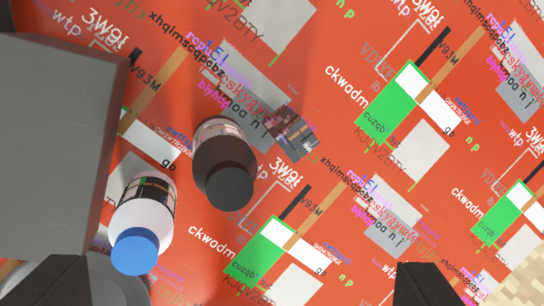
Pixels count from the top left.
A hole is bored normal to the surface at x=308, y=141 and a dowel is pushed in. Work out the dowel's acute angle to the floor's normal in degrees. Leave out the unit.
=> 0
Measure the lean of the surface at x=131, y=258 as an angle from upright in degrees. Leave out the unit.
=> 90
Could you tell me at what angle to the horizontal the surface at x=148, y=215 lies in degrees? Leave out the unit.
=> 64
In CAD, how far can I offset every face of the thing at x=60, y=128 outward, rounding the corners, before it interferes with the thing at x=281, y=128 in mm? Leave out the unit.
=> 120
